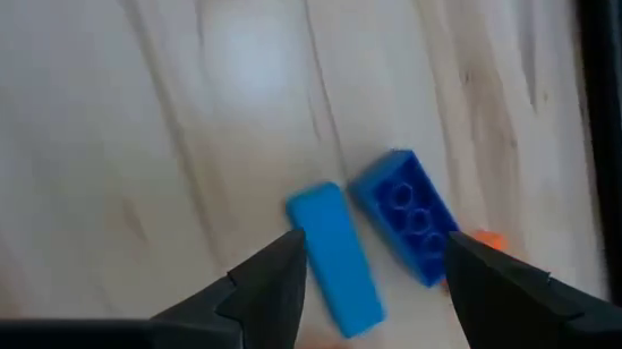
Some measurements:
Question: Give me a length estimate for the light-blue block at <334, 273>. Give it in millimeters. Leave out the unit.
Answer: 77

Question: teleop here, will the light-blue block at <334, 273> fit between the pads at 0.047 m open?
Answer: yes

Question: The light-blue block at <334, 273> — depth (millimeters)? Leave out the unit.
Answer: 175

